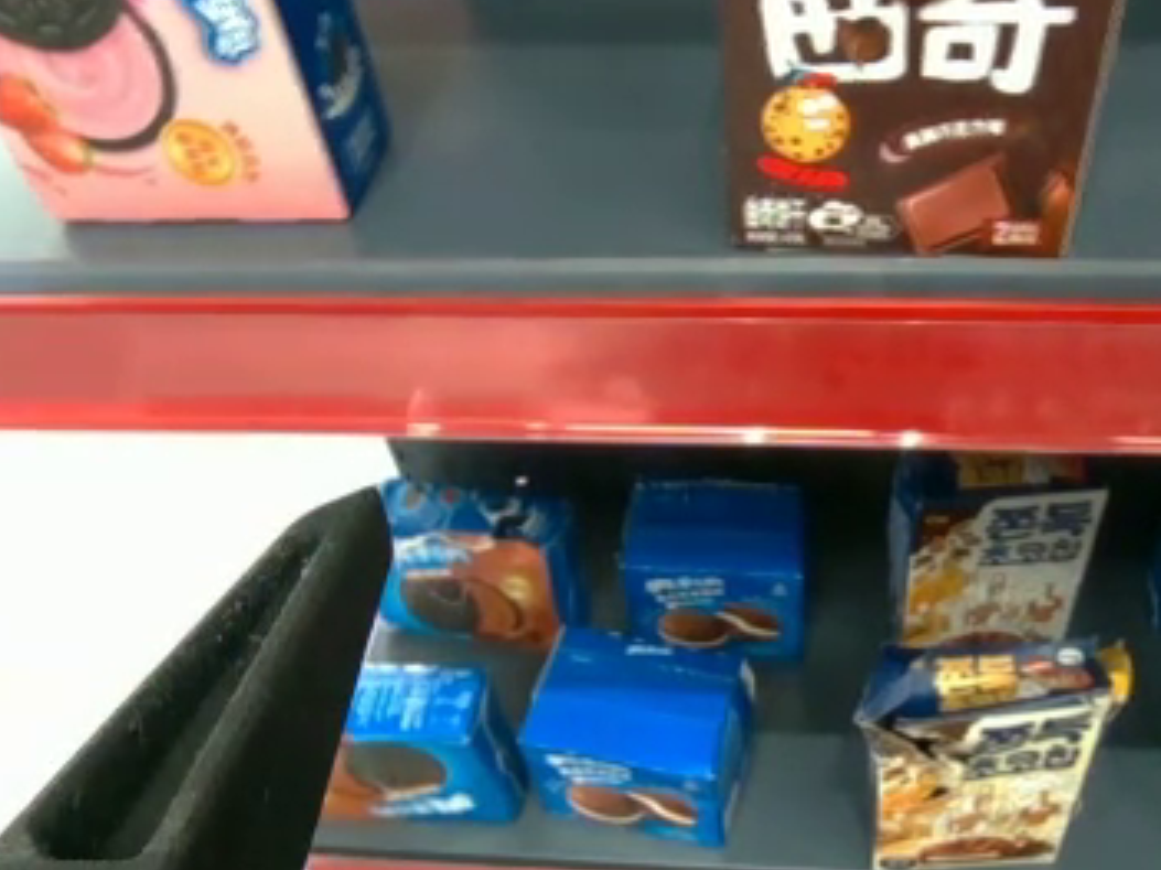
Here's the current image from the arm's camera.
Compute the depth of the dented brown-and-white box in camera coordinates. Report lengths in inches. No need to be exact. Reply in plain English. Measured from the camera, the dented brown-and-white box is 20 inches away.
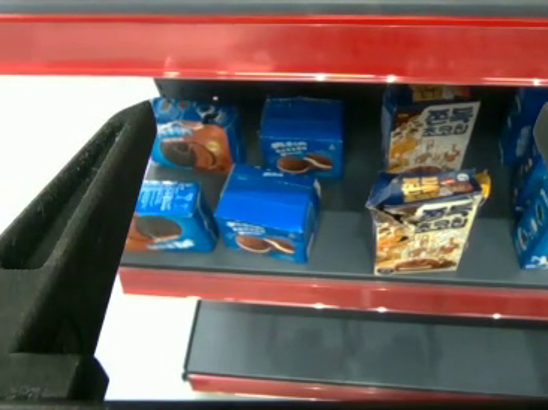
Compute the depth of the tilted biscuit box in camera coordinates. Report lengths in inches. No need to be exact. Reply in plain English. Measured from the camera, the tilted biscuit box is 20 inches away.
